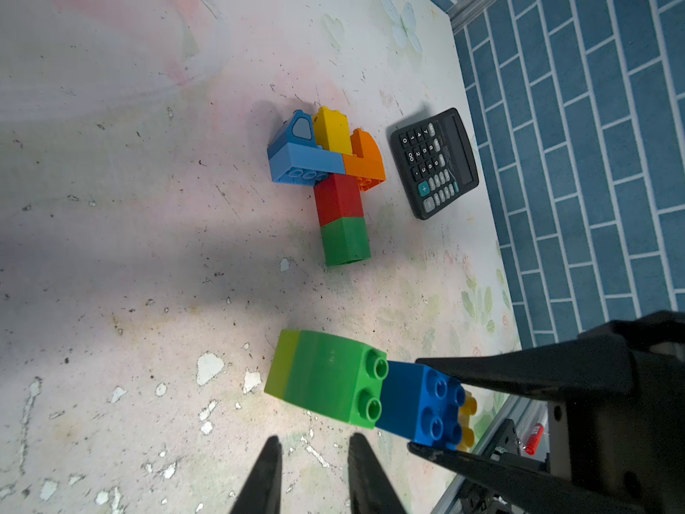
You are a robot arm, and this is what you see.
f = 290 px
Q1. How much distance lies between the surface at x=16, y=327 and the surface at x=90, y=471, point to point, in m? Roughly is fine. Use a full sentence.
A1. The 3D distance between the surface at x=16, y=327 and the surface at x=90, y=471 comes to 0.08 m.

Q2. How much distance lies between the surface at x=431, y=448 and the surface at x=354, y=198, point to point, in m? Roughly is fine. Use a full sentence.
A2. The 3D distance between the surface at x=431, y=448 and the surface at x=354, y=198 comes to 0.20 m.

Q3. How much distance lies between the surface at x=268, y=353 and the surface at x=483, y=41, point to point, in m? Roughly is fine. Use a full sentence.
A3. The 3D distance between the surface at x=268, y=353 and the surface at x=483, y=41 comes to 0.75 m.

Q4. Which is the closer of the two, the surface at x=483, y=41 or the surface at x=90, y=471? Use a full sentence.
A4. Comparing the surface at x=483, y=41 and the surface at x=90, y=471, the smaller distance from the camera belongs to the surface at x=90, y=471.

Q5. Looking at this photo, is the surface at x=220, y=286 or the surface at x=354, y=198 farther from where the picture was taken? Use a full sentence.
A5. Measured from the camera, the farther of the surface at x=220, y=286 and the surface at x=354, y=198 is the surface at x=354, y=198.

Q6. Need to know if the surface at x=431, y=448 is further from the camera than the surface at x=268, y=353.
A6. No

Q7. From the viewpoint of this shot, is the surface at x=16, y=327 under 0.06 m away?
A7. No

